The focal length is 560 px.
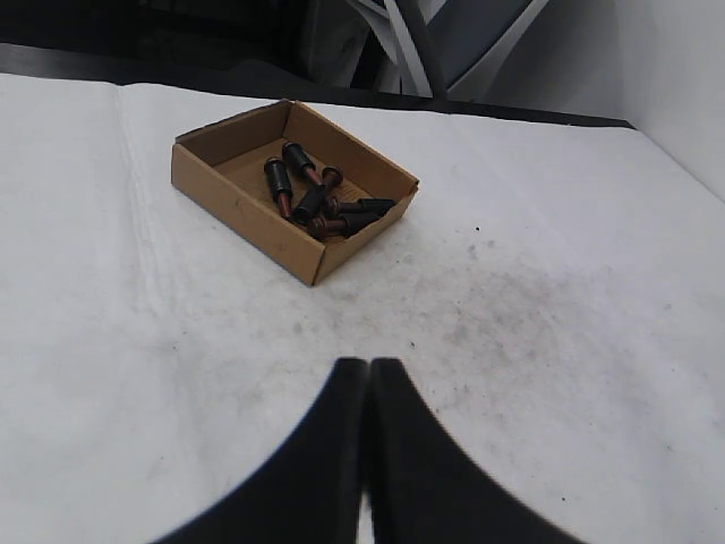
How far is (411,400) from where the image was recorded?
3.77 inches

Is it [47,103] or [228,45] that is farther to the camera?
[228,45]

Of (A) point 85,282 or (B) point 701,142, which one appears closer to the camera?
(A) point 85,282

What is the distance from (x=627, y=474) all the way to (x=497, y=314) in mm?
141

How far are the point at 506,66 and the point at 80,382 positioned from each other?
102.5cm

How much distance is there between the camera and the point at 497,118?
759 millimetres

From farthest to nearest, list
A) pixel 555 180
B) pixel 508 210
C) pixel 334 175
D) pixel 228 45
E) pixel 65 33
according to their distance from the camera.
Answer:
pixel 228 45 > pixel 65 33 > pixel 555 180 > pixel 508 210 > pixel 334 175

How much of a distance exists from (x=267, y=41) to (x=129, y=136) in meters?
1.705

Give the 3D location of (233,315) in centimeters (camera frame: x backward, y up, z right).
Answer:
(-37.1, -4.5, -8.6)

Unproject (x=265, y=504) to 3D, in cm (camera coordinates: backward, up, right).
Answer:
(-6.6, -3.0, -1.1)

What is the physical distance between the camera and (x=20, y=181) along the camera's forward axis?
0.398 meters

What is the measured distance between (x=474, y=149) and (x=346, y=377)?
0.594 metres

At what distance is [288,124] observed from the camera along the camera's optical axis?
0.537m

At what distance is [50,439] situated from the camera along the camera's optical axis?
279 millimetres

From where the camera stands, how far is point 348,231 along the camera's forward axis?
0.454 metres

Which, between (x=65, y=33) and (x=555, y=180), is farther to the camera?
(x=65, y=33)

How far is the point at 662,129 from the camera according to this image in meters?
0.845

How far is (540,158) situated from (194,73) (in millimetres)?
423

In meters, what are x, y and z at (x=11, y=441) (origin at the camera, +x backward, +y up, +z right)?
(-0.272, -0.094, -0.170)

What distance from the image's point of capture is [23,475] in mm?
263

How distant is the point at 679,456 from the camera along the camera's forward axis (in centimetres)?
40.4

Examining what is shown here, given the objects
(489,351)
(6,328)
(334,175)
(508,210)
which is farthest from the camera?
(508,210)

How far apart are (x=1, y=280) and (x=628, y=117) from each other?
875 mm
